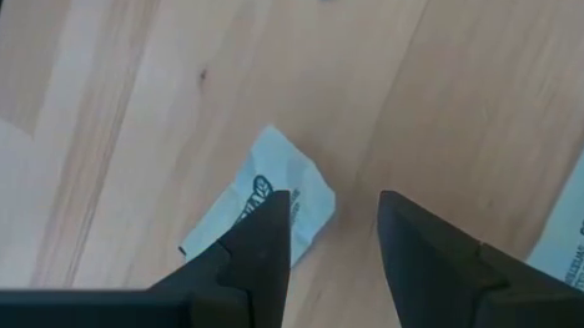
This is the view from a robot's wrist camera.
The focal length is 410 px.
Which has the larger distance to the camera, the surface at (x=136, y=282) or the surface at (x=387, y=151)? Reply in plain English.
The surface at (x=136, y=282), it's more distant.

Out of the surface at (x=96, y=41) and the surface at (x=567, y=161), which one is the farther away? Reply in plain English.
The surface at (x=96, y=41) sits farther back.

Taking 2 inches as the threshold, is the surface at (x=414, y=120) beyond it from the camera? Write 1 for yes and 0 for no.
1

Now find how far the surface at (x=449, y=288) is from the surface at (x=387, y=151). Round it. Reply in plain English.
Straight line: 2 inches.

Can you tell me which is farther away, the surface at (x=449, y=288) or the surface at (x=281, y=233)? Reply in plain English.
The surface at (x=281, y=233) lies farther out.

